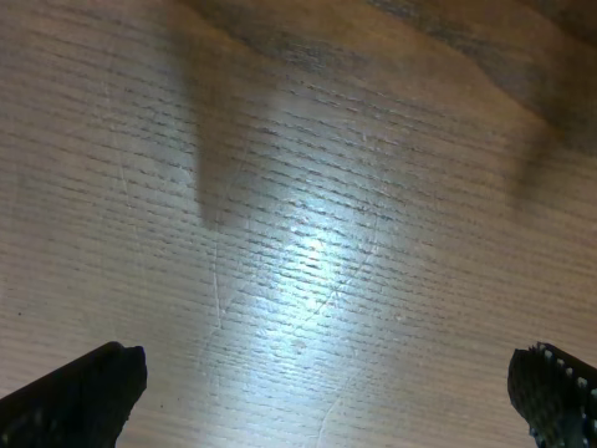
<question>Can you tell if pixel x=525, y=306 is more than 10 in away from the camera? Yes or no?</question>
<answer>No.</answer>
<question>What depth does the camera see pixel x=301, y=92 at in inches? Reply in plain English.</question>
<answer>That's 4.0 in.</answer>
<question>Need to know if pixel x=408, y=227 is further from the camera than pixel x=338, y=24. Yes or no?</question>
<answer>Yes.</answer>
<question>Report the depth value at pixel x=107, y=356. Report lengths in inches. Reply in plain English.</question>
<answer>Its depth is about 3.5 in.</answer>
<question>is pixel x=535, y=20 behind pixel x=520, y=196 depth-wise
Yes or no?</question>
<answer>No.</answer>
